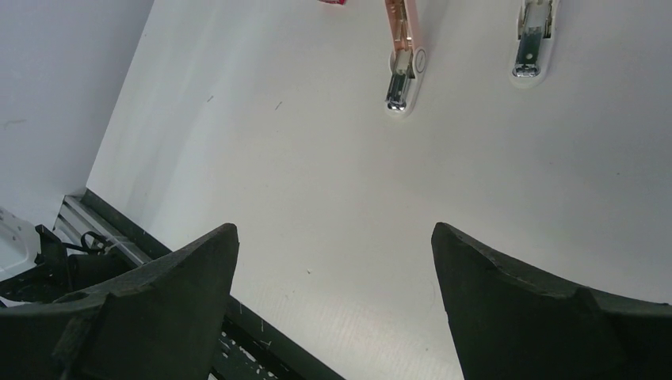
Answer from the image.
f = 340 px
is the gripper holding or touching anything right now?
No, the fingers are apart with nothing between them.
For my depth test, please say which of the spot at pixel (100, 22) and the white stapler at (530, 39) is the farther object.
the spot at pixel (100, 22)
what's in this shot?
A wrist-camera view of a mostly bare white tabletop, with a pink stapler-like item, a white one and a bit of something red near the top edge, and two dark gripper fingers at the bottom.
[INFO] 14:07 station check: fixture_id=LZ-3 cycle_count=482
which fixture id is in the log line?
LZ-3
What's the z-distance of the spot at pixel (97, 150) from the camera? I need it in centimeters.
~72.9 centimeters
